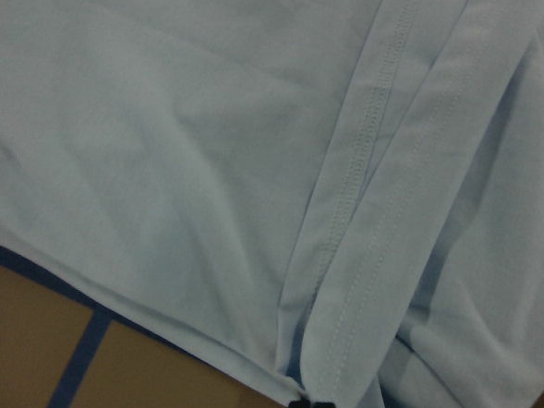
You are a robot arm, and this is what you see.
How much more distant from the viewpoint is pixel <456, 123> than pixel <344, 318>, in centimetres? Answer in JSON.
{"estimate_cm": 2.9}
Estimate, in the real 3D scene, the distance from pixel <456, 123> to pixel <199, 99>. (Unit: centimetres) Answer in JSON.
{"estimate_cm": 13.2}
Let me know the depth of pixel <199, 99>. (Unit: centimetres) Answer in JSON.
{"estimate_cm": 22.6}
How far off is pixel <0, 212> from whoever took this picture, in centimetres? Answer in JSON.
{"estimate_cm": 21.9}
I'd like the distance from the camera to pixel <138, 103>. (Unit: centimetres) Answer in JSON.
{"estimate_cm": 22.8}
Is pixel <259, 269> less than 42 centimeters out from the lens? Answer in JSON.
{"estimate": true}
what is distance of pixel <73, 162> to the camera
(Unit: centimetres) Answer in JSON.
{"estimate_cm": 22.1}
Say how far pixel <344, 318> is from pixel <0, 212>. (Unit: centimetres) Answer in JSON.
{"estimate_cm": 17.9}
